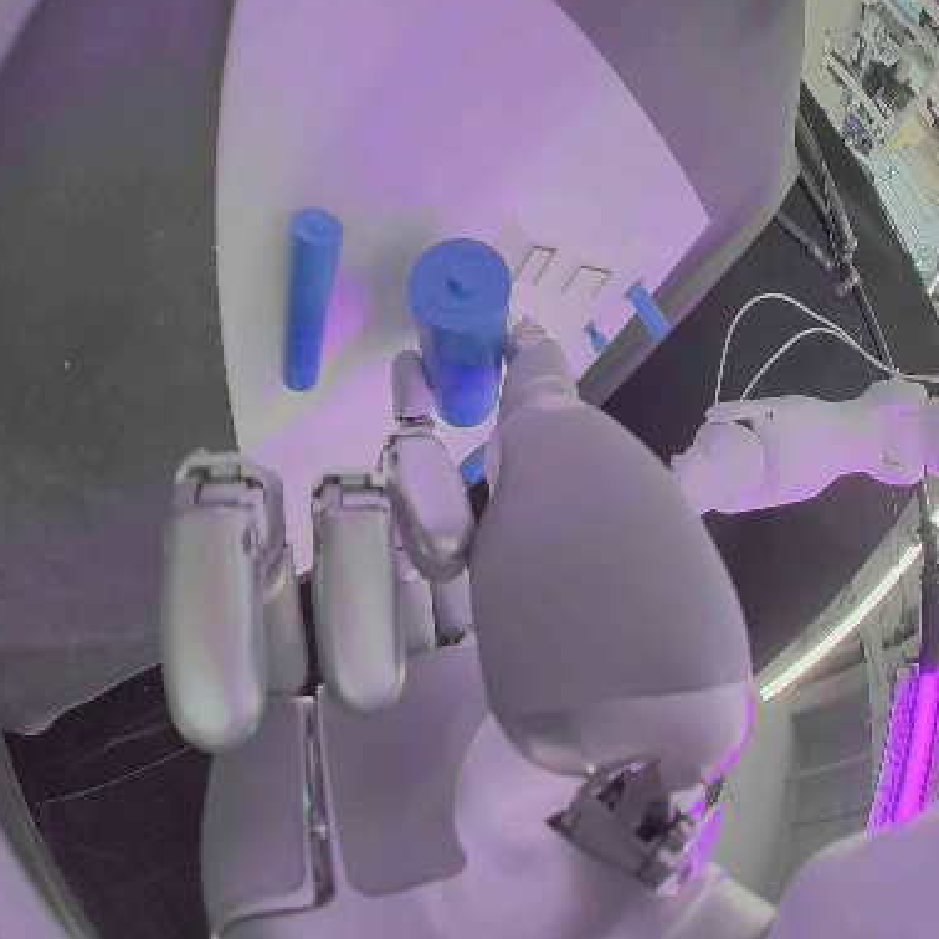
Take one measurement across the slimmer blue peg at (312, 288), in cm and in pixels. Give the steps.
Physical size: about 4.7 cm
Edge pixels: (307, 391), (317, 210)
Size in pixels = sqrt((317 - 307)^2 + (391 - 210)^2) = 181 px
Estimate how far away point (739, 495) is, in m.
0.327
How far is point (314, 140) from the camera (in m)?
0.062
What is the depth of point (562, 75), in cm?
8.6
